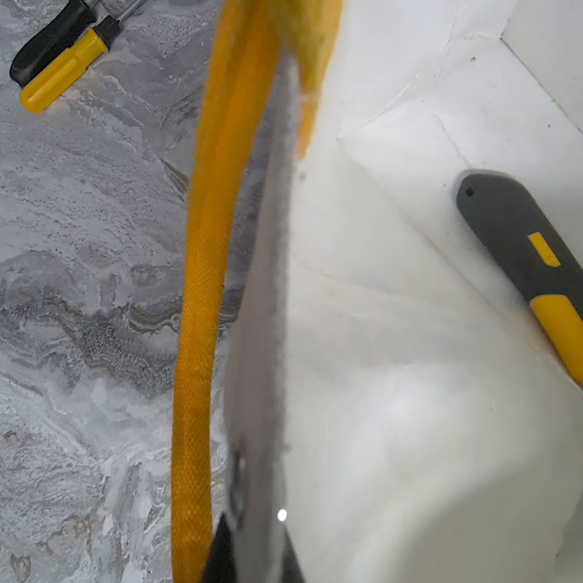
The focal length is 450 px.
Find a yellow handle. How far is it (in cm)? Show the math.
Pixel: (75, 60)
Opposite edges: (24, 107), (100, 38)
Span in the image = sqrt((100 - 24)^2 + (107 - 38)^2) = 103 px
True span ≈ 7.4 cm
Depth = focal length * true span / span in the image = 450 * 7.4 / 103 = 32.3 cm
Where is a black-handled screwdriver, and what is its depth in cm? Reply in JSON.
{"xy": [75, 17], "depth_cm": 33.8}
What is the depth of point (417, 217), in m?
0.271
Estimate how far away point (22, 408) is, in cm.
30.4
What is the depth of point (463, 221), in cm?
26.7
